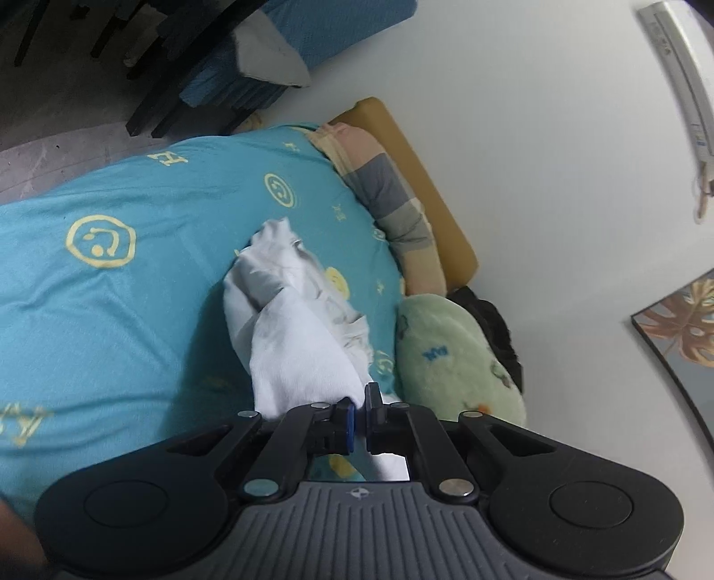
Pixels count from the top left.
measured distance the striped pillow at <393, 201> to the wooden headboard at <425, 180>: 344 mm
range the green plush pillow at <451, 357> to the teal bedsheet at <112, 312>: 590 mm
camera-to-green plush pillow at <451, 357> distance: 654 mm
